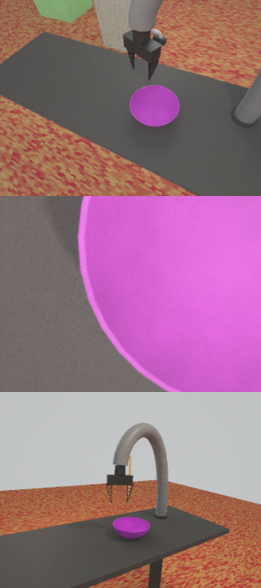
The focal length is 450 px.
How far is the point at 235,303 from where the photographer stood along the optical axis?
0.955 feet

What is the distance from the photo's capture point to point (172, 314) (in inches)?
11.03

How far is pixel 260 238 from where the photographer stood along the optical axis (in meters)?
0.28

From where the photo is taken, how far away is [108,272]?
0.818 feet

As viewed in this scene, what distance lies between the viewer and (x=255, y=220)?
271 millimetres

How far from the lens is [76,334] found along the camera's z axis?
1.034 ft

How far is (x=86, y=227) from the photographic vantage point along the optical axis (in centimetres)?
22.1
